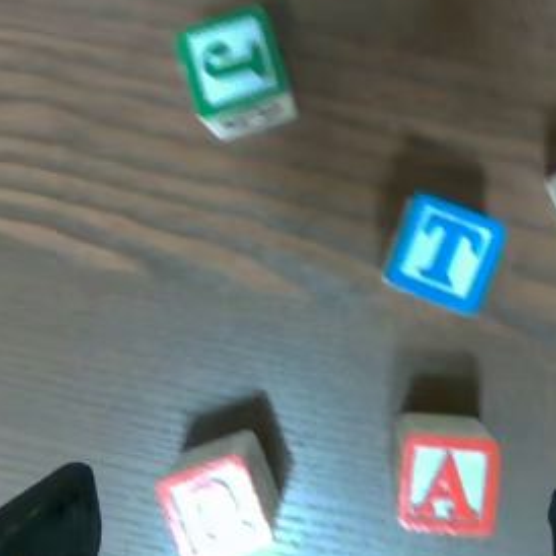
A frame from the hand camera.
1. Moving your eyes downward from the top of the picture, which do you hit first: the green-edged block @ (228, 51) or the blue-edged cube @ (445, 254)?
the green-edged block
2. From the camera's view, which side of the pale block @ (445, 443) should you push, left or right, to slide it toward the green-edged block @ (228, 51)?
right
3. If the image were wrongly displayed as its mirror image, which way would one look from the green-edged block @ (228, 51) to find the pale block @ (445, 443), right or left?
left
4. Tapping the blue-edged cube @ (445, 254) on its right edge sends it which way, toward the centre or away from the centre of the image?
toward the centre
